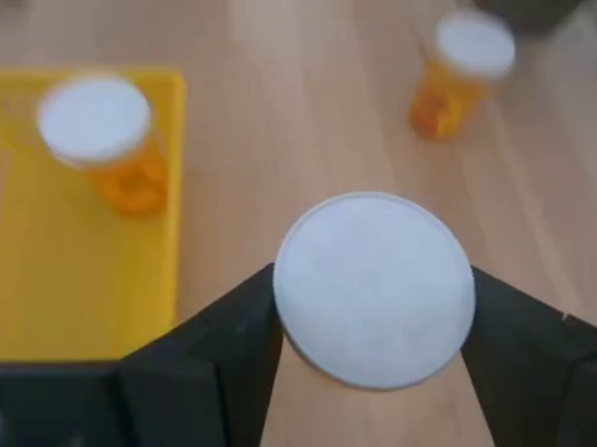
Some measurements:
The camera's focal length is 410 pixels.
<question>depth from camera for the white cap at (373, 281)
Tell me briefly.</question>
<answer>The white cap at (373, 281) appears at a camera distance of 9.2cm.</answer>
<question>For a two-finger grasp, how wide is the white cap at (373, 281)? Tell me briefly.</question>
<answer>The white cap at (373, 281) has a width of 4.5cm.</answer>
